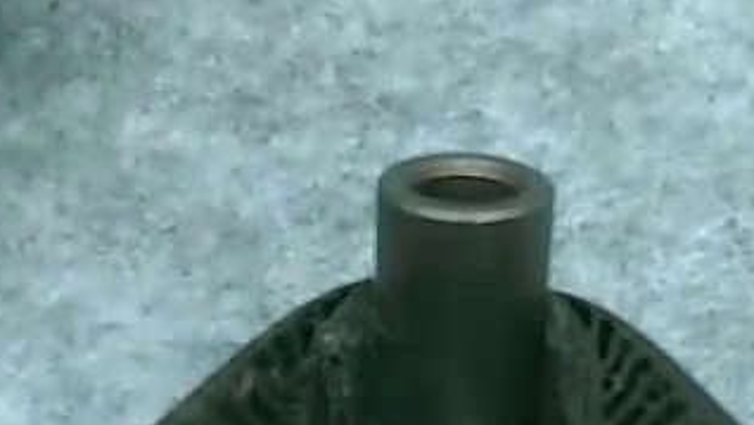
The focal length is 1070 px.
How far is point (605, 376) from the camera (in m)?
0.11
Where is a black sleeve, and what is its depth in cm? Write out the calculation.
Pixel: (463, 255)
Edge pixels: (384, 333), (545, 339)
Span in the image = sqrt((545 - 384)^2 + (339 - 333)^2) = 161 px
Actual span: about 1.7 cm
Distance = focal length * actual span / span in the image = 1070 * 1.7 / 161 = 11.3 cm
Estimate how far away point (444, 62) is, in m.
0.15
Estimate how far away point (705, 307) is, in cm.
14.4
